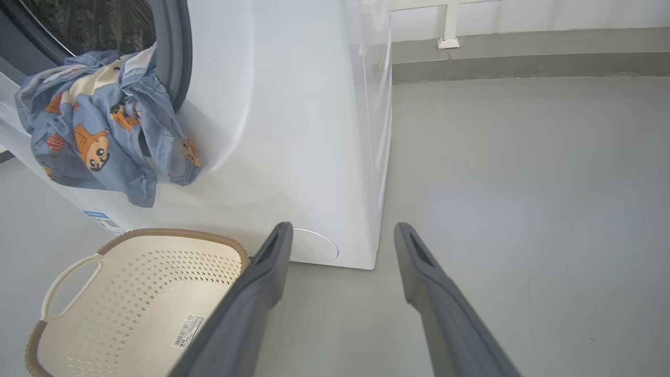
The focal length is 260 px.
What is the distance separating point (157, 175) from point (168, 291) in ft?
0.908

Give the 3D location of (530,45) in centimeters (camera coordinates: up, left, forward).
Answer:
(46.6, -63.6, 80.3)

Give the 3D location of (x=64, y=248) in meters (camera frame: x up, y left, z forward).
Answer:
(-0.148, 0.671, 0.617)

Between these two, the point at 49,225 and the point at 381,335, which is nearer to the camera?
the point at 381,335

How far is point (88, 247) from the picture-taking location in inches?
23.72

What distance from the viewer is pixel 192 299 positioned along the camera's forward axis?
0.456 m

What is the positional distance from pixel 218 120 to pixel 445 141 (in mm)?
551

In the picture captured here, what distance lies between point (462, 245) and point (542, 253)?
12.0 centimetres

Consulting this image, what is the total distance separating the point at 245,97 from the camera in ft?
0.757

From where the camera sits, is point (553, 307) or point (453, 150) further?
point (453, 150)

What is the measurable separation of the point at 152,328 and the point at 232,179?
331mm

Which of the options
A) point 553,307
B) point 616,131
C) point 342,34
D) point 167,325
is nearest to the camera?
point 342,34

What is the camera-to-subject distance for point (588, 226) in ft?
1.384

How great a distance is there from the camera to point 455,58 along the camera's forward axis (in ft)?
2.648

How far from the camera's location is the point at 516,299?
36.6 cm

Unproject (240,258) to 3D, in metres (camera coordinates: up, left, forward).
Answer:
(-0.090, 0.120, 0.333)

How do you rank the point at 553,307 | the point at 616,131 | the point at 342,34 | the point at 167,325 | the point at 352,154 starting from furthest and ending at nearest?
the point at 616,131 > the point at 167,325 > the point at 553,307 > the point at 352,154 > the point at 342,34

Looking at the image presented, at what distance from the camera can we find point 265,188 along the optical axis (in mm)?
313

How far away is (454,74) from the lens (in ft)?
2.729

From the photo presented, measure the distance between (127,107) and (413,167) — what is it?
20.47 inches

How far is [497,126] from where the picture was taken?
0.658 metres

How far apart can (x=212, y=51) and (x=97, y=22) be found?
1.309 feet
